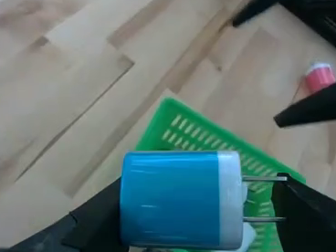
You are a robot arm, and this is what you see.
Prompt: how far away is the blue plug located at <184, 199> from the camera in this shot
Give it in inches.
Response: About 3.1 inches from the camera.

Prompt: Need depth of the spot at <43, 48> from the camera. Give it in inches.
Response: Roughly 11.9 inches.

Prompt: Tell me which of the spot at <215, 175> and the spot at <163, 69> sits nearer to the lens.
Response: The spot at <215, 175>, I think.

